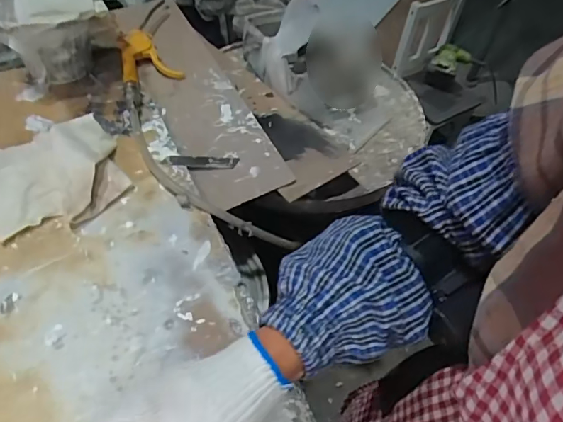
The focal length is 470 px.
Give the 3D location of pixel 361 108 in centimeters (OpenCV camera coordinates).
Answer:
(13.2, -16.8, 76.7)

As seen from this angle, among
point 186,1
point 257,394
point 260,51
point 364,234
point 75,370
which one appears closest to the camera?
point 257,394

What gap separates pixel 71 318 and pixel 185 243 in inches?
5.58

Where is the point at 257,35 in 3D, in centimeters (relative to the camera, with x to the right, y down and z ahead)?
(-4.0, -28.8, 76.2)

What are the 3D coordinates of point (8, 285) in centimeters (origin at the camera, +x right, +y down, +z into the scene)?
(-29.3, 8.0, 50.1)

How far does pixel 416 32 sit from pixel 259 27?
0.901 m

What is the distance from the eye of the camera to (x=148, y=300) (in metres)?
0.499

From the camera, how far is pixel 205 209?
1.875 ft

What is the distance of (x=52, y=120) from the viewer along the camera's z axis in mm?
667

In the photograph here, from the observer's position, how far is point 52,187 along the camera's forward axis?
568mm

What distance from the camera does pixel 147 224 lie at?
21.99 inches

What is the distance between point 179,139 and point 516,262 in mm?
502

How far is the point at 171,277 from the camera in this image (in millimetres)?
516

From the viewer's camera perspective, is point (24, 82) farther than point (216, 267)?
Yes

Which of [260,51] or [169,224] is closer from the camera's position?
[169,224]

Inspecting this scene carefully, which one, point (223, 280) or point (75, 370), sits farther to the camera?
point (223, 280)

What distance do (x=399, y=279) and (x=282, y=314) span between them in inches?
3.31

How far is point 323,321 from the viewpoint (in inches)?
12.24

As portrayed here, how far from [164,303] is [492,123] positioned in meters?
0.360

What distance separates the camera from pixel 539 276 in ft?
0.732

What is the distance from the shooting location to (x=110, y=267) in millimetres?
520

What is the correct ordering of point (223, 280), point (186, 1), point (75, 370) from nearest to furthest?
point (75, 370) → point (223, 280) → point (186, 1)

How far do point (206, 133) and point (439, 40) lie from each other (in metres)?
1.271
